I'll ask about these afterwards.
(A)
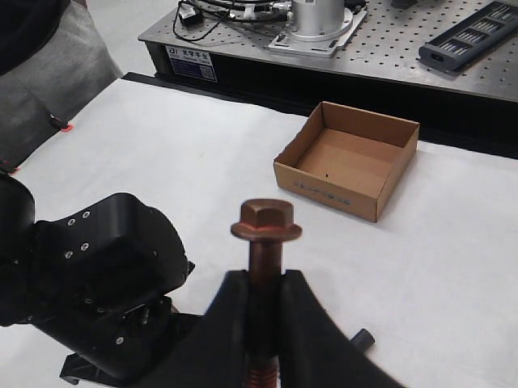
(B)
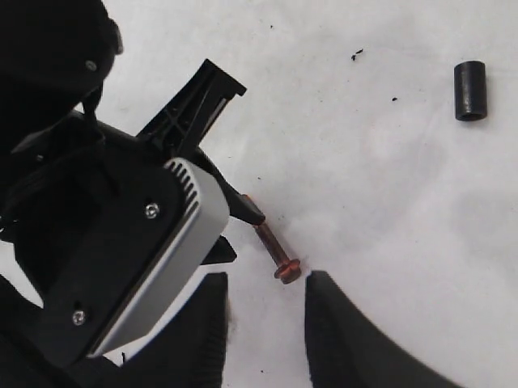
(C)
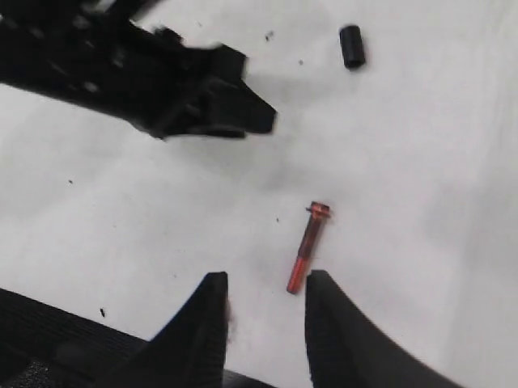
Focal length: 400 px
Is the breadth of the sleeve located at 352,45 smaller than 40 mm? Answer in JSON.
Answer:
{"answer": true}
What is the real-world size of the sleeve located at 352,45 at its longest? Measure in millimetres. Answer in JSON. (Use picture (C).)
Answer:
{"answer_mm": 35}
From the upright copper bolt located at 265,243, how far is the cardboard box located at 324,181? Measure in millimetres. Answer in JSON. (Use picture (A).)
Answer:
{"answer_mm": 409}
